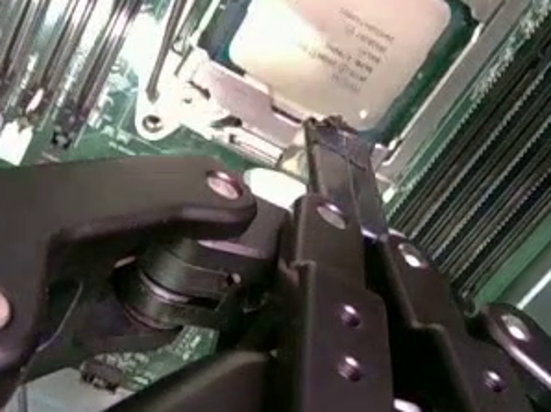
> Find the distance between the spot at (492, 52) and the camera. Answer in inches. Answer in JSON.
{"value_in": 7.2}
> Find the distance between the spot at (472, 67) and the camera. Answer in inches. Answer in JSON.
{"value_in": 7.3}
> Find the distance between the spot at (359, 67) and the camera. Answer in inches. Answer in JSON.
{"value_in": 7.1}
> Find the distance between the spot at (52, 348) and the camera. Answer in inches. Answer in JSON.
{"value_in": 3.8}
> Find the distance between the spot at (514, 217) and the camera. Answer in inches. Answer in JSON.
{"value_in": 8.2}
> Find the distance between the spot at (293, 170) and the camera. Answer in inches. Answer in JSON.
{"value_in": 6.3}
